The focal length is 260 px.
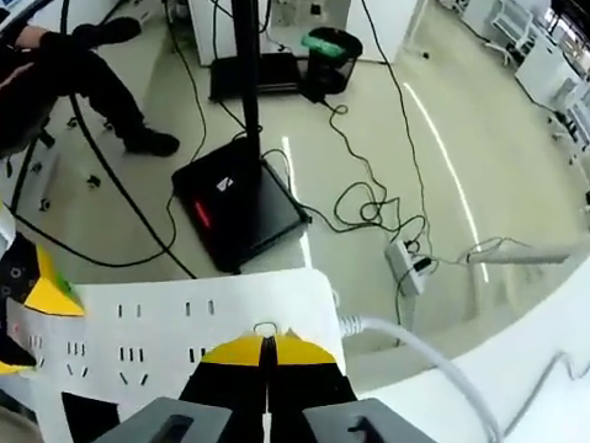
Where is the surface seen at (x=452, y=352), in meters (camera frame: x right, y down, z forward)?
(0.107, 0.086, 0.133)

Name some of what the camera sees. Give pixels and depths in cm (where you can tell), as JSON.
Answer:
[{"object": "seated person", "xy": [10, 68]}, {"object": "power strip", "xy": [158, 332], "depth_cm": 11.1}]

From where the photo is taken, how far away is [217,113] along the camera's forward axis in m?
1.128

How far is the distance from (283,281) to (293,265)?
30.49 inches

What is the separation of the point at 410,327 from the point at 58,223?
1588 millimetres

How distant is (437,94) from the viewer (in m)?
1.360

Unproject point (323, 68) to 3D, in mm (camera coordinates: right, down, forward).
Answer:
(153, -735, 1090)

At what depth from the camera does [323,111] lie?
1.174m

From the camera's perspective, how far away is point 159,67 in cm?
124.8

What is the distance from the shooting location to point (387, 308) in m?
0.866

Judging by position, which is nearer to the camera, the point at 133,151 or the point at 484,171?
the point at 133,151

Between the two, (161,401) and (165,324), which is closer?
(161,401)

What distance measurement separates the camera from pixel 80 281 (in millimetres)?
789

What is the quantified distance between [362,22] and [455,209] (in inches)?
43.21

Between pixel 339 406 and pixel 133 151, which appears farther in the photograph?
pixel 133 151

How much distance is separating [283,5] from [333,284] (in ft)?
6.825

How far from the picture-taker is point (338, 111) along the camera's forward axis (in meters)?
1.183

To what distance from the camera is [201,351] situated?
111mm
